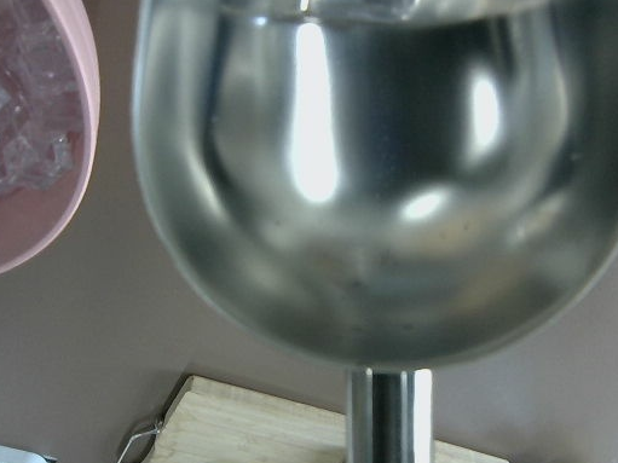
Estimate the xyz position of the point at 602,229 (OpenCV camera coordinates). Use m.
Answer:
(0.063, -0.001, 0.116)

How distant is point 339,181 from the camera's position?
0.381ft

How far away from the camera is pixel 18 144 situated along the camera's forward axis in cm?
26.3

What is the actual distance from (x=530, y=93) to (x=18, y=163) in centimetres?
23.6

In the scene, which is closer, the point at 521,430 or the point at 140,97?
the point at 140,97

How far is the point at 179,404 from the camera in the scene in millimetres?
449

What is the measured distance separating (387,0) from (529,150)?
44 millimetres

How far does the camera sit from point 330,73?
0.119m

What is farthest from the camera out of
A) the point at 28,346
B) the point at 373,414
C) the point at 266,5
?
the point at 28,346

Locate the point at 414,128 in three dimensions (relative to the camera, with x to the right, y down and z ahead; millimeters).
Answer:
(22, -22, 118)

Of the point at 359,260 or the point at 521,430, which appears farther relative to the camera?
the point at 521,430

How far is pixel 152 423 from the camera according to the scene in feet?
1.604

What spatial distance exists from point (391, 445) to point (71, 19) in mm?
178

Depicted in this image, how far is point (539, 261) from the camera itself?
0.114 meters

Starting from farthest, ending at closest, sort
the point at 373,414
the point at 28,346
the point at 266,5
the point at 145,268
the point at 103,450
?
the point at 103,450
the point at 28,346
the point at 145,268
the point at 266,5
the point at 373,414

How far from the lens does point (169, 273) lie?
38.6 centimetres

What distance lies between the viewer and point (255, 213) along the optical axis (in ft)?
0.372

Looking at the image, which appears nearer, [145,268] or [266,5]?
[266,5]

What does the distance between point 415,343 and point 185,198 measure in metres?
0.052

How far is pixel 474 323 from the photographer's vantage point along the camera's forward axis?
0.108 meters

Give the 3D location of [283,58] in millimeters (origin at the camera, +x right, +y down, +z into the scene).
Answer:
(-5, -37, 118)

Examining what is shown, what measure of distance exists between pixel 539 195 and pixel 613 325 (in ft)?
1.232
